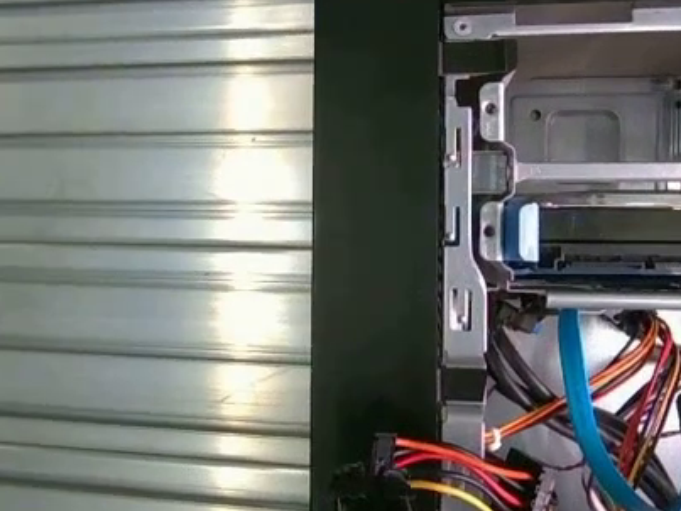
the power plug located at (386, 450) or the spot at pixel (521, 334) in front: power plug located at (386, 450)
the spot at pixel (212, 53) or the spot at pixel (345, 60) in front: spot at pixel (345, 60)
the spot at pixel (654, 427) or the disk located at (646, 237) in front: disk located at (646, 237)
the spot at pixel (318, 488) or the spot at pixel (61, 200) in front: spot at pixel (318, 488)
straight-line distance the spot at pixel (654, 427) to the power plug located at (386, 450) (metres): 0.151
the spot at pixel (242, 351) distance to camera (metres): 0.379
d(the disk located at (646, 237), the spot at pixel (318, 488)) (metres): 0.121
